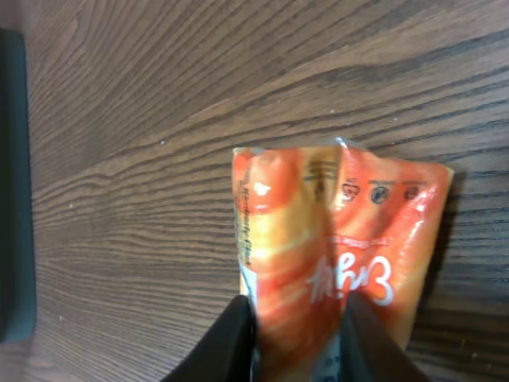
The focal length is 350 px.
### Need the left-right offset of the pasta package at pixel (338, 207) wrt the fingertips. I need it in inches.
0.5 to the right

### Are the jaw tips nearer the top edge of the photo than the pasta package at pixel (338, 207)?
no

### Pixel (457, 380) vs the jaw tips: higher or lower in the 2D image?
lower

